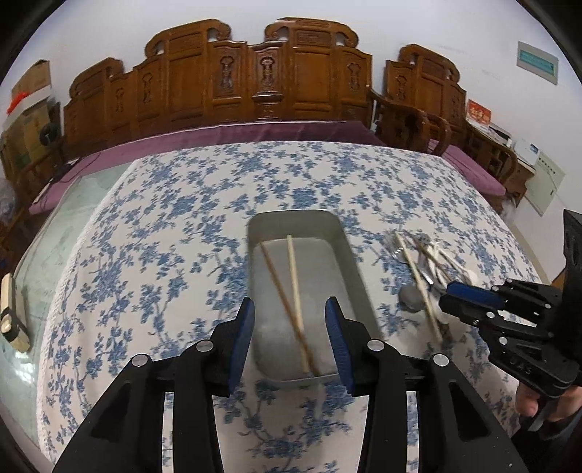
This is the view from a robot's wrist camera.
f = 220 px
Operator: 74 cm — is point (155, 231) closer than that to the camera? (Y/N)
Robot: Y.
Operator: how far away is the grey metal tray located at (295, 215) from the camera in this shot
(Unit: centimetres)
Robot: It's 30.3 cm away.
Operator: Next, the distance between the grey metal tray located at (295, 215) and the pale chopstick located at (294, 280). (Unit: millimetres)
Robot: roughly 88 mm
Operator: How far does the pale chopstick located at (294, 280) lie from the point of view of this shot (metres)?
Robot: Somewhere near 0.283 m.
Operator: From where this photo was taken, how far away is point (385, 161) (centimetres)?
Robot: 55.1 cm from the camera.
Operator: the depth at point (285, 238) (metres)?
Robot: Point (285, 238) sits about 0.331 m away.
